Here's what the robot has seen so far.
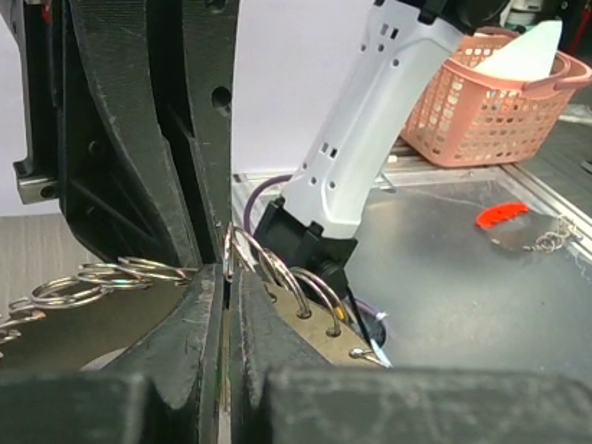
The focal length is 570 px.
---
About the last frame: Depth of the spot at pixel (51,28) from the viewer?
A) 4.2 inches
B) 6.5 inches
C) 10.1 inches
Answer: B
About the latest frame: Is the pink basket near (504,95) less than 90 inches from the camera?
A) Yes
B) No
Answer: A
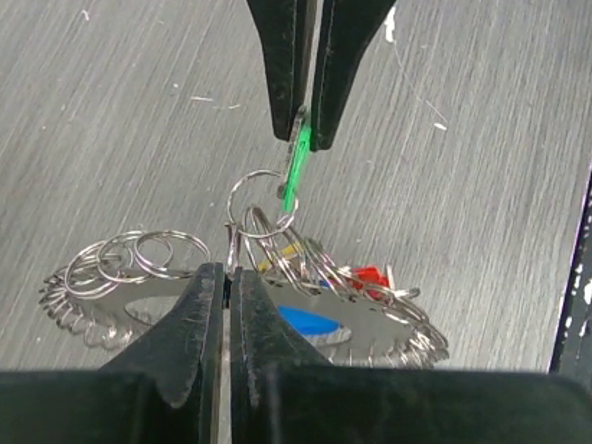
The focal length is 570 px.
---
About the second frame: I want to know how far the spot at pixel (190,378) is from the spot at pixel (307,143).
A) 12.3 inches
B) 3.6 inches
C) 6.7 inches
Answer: B
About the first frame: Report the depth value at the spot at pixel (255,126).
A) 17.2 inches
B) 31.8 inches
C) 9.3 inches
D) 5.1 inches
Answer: B
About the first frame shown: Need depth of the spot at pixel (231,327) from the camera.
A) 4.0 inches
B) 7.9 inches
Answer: A
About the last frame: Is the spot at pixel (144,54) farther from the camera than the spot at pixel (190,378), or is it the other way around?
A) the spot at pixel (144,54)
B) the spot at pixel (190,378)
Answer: A
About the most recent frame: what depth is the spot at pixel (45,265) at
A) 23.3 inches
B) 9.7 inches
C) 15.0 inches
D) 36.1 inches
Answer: C
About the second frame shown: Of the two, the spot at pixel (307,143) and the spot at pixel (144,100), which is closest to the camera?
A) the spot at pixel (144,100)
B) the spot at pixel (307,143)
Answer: B
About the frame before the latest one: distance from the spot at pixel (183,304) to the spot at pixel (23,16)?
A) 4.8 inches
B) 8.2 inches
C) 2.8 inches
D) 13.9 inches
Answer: A
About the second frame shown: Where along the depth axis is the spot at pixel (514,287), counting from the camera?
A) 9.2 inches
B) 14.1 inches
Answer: B
